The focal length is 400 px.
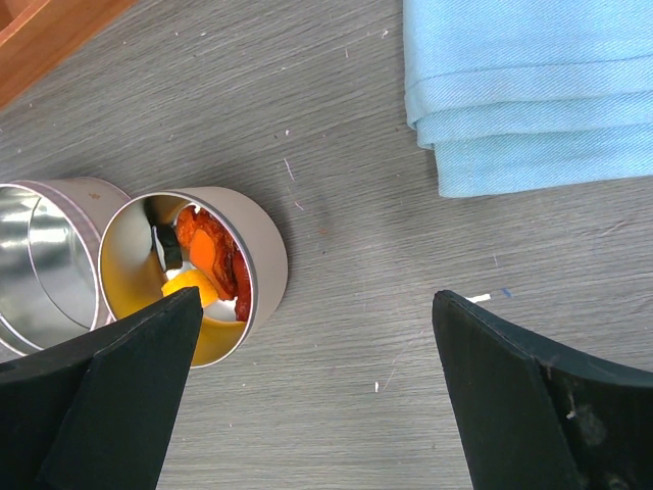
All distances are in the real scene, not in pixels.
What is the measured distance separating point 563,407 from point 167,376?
10.1 cm

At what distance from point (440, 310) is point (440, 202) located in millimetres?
129

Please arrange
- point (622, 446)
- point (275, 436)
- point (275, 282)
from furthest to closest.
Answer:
point (275, 436), point (275, 282), point (622, 446)

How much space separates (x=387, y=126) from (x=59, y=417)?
231 millimetres

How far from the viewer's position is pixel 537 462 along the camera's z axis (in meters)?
0.077

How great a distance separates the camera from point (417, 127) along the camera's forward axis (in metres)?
0.223

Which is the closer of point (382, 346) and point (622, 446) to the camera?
point (622, 446)

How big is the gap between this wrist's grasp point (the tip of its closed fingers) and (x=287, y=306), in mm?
156

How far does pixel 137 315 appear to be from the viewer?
11.2 cm

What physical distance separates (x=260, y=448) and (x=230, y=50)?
12.29 inches

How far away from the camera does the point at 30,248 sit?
34.2 centimetres

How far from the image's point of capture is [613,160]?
199mm

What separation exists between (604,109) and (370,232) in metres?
0.142

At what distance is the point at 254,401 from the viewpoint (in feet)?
1.078

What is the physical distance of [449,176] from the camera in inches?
8.77

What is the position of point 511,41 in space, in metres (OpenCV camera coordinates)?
(0.092, -0.100, 0.191)

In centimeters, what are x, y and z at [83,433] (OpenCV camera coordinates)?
(-4.6, 3.6, 7.7)

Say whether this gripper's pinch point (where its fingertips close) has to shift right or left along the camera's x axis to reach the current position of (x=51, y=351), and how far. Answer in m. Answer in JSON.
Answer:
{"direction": "left", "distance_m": 0.057}

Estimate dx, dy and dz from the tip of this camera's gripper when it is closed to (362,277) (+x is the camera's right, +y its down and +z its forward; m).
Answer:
(0.031, 0.001, 0.130)

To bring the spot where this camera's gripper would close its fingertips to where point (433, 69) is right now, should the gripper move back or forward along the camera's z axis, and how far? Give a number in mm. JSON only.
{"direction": "forward", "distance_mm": 52}

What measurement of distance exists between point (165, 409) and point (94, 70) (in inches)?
11.70

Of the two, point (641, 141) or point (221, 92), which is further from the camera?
point (221, 92)

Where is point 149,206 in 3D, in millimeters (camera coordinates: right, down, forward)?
(-115, -29, 268)

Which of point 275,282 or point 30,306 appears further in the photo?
point 30,306

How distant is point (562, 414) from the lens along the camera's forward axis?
2.70 inches

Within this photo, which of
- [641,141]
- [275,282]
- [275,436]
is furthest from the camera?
[275,436]

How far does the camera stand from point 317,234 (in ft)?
0.927
